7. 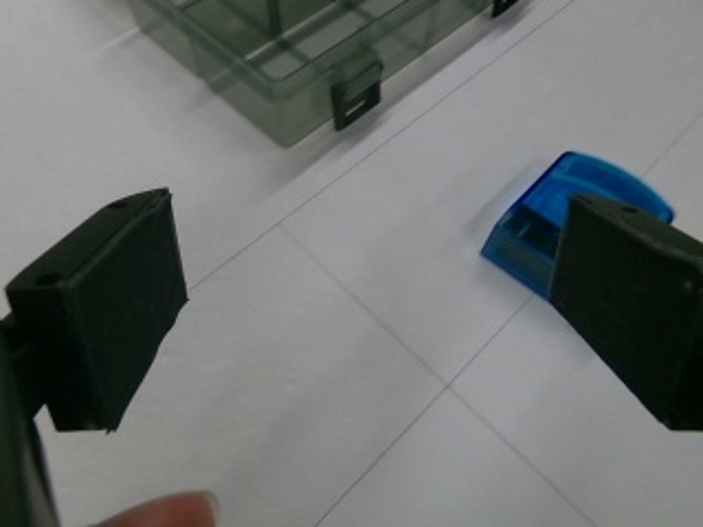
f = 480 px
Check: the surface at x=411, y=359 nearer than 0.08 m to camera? No.
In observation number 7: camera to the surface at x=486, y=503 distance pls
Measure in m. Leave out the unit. 0.152
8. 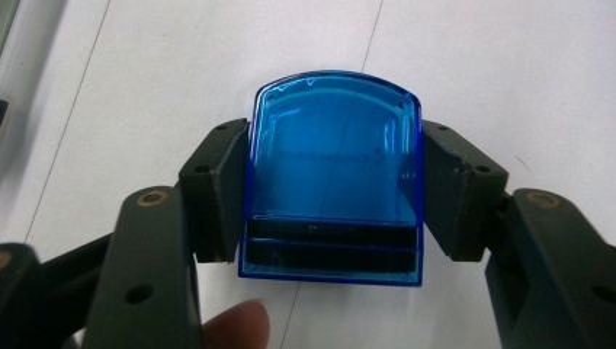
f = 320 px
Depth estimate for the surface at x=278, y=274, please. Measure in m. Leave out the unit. 0.082
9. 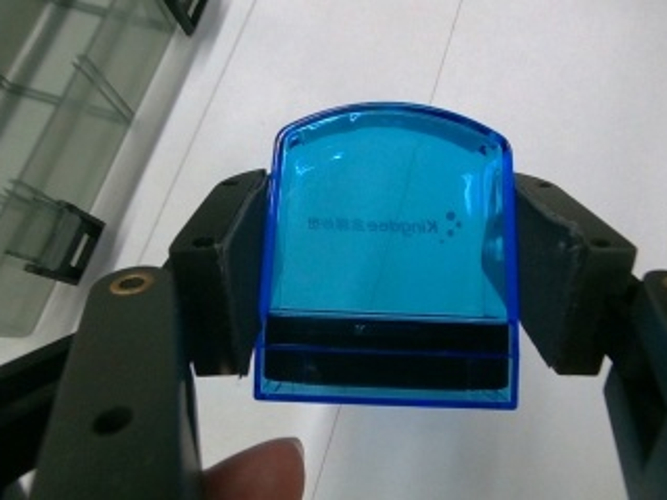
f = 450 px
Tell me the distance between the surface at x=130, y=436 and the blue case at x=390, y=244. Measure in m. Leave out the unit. 0.055
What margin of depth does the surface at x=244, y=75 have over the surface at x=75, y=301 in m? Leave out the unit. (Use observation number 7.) 0.128
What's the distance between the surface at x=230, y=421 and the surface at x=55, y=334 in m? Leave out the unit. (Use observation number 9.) 0.077
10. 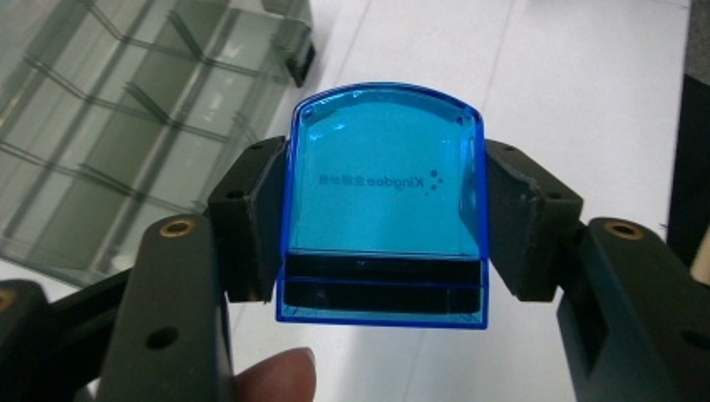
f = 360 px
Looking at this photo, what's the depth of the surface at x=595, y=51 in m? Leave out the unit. 0.230
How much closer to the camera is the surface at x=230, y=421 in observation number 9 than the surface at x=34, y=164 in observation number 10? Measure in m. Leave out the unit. 0.055
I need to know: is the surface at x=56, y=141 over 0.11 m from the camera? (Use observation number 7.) Yes.
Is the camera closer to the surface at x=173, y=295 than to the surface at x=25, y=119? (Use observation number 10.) Yes.
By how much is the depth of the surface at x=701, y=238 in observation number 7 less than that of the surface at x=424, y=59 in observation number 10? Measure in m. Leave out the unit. 0.032
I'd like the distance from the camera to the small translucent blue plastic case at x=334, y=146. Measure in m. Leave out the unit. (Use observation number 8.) 0.087
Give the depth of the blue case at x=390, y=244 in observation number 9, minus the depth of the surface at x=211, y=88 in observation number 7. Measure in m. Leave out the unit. -0.147
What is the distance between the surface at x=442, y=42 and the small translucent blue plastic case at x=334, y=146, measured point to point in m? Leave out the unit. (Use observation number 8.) 0.061
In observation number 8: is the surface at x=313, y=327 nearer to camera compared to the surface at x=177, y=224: No.
